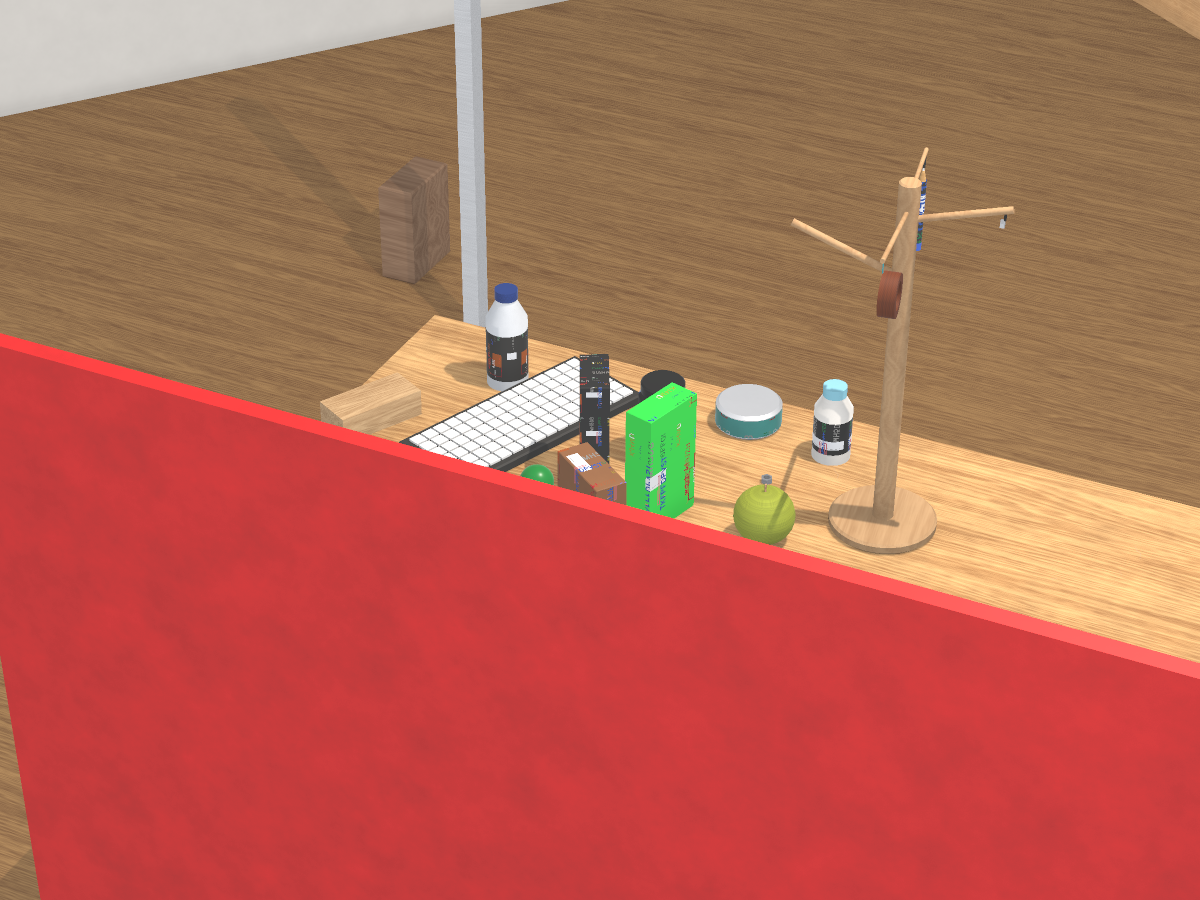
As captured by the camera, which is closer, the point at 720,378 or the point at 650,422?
the point at 650,422

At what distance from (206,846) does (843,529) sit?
840 millimetres

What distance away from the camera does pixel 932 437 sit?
181.38 inches

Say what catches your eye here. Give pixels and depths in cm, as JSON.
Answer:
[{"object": "keyboard", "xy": [518, 420], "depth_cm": 315.8}]

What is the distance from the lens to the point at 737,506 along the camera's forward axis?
115.98 inches

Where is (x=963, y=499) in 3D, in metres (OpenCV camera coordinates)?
(0.444, 0.061, 3.047)

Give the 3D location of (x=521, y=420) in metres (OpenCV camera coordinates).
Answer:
(-0.100, -0.037, 3.162)

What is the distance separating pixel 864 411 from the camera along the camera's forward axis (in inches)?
184.23

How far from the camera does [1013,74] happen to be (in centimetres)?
590.0

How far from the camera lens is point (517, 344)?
3210 mm

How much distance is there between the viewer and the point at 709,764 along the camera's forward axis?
89.85 inches

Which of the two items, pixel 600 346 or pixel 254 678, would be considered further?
pixel 600 346

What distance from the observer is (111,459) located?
2.42 metres

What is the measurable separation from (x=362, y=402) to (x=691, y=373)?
67.05 inches

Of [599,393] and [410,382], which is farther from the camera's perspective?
[410,382]

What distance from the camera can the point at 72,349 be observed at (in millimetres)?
4851

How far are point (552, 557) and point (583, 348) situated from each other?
2643 mm

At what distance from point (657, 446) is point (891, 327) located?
30.8cm
